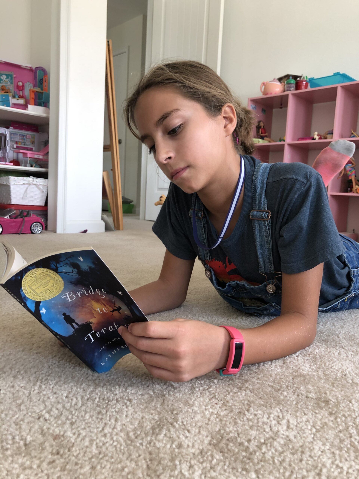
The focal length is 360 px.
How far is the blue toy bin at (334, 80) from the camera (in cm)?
235.2
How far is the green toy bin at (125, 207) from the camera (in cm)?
445.7
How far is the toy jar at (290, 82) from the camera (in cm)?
245.5
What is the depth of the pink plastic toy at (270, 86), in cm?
252.9
